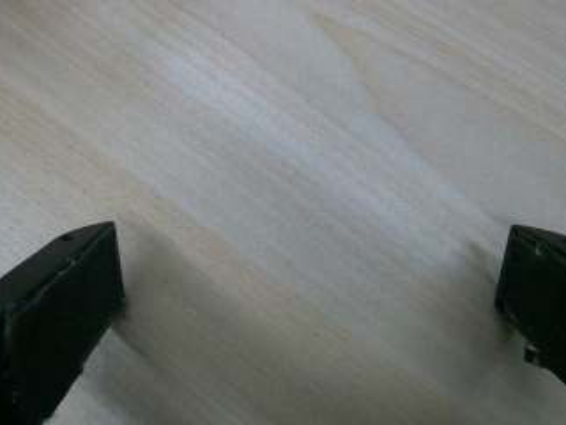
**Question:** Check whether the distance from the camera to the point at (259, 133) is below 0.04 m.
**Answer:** no

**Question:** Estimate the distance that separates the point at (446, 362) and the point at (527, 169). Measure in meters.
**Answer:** about 0.057 m

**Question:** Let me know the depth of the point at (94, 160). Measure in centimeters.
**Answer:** about 10.5 cm

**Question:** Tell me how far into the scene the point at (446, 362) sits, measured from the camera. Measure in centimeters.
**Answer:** about 9.5 cm

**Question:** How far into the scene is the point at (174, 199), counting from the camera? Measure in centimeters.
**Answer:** about 10.3 cm

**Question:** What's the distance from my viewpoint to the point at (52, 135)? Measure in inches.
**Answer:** about 4.2 in

